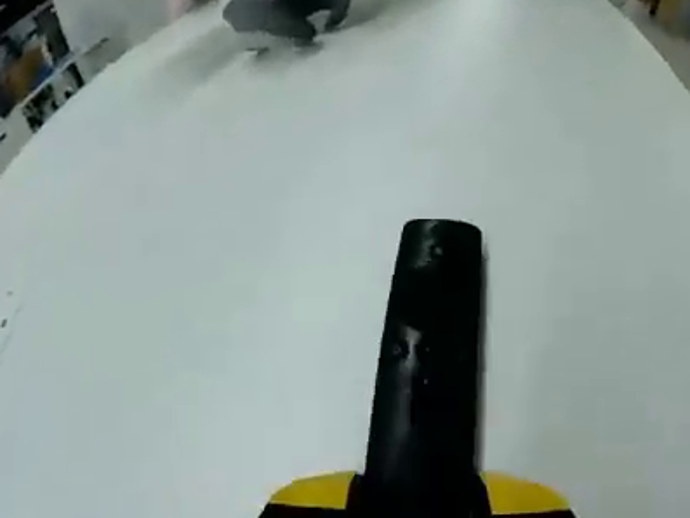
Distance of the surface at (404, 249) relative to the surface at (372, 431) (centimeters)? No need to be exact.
7 centimeters
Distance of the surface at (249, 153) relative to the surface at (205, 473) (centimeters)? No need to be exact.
20 centimeters
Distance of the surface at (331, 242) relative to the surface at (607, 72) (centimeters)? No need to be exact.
34 centimeters
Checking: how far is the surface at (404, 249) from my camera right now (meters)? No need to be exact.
0.15 meters
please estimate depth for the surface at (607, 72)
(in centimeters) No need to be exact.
27 centimeters
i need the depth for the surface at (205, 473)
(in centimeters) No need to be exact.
13 centimeters
